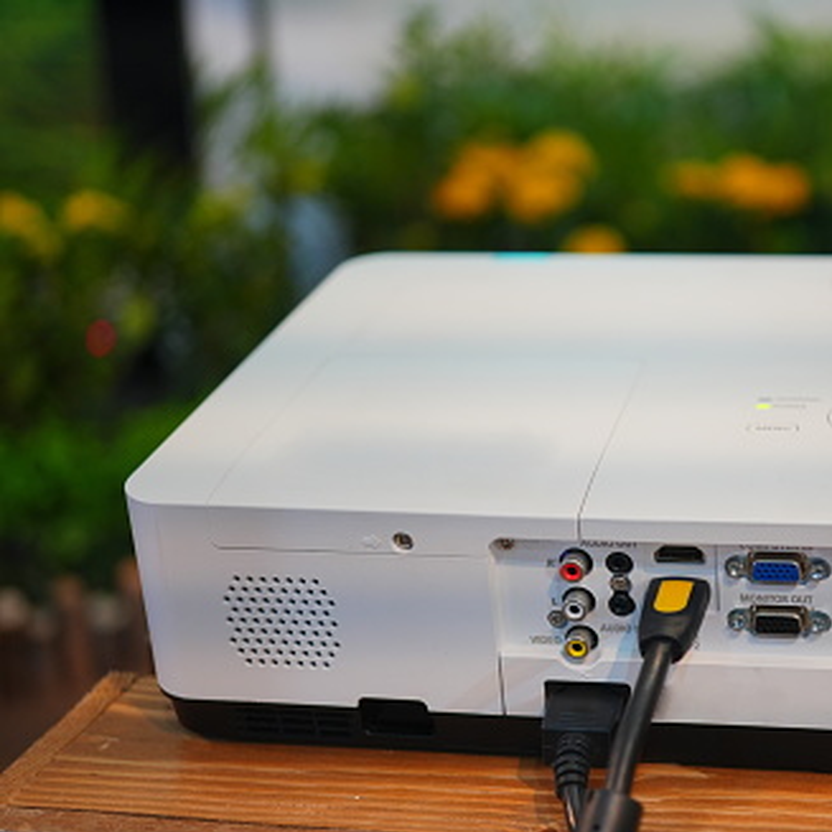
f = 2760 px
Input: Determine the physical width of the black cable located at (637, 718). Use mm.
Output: 7 mm
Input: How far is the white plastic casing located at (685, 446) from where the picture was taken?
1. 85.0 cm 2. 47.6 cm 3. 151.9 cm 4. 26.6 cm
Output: 1. 85.0 cm
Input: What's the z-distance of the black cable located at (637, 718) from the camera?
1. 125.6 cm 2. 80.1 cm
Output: 2. 80.1 cm
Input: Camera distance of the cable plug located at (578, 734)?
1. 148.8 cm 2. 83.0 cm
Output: 2. 83.0 cm
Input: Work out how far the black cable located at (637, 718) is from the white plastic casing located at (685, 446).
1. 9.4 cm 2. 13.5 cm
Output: 1. 9.4 cm
